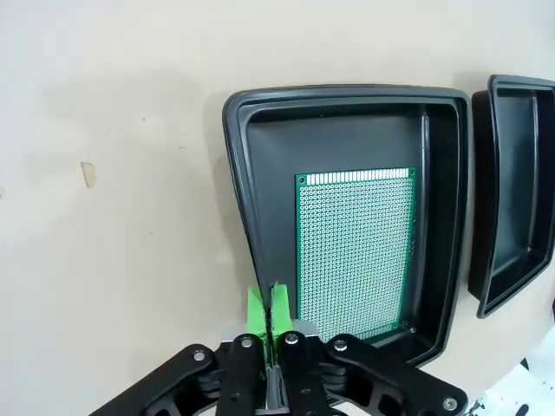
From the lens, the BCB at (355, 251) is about 168 mm away.
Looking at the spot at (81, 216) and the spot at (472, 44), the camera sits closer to the spot at (81, 216).
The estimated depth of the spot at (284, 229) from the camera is 152 mm.
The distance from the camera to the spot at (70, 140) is 119 mm.
